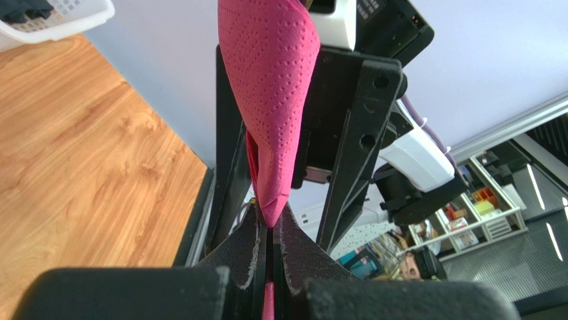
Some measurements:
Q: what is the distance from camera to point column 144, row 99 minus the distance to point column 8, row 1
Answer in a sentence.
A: The additional distance from the camera to point column 144, row 99, beyond point column 8, row 1, is 23.0 centimetres.
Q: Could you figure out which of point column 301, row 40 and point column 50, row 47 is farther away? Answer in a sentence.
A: Between point column 301, row 40 and point column 50, row 47, the object deeper in the scene is point column 50, row 47.
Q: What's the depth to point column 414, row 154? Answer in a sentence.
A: Point column 414, row 154 sits 40.5 centimetres from the camera.
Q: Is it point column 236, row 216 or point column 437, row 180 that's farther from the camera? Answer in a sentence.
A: Between point column 437, row 180 and point column 236, row 216, the one that lies farther from the camera is point column 437, row 180.
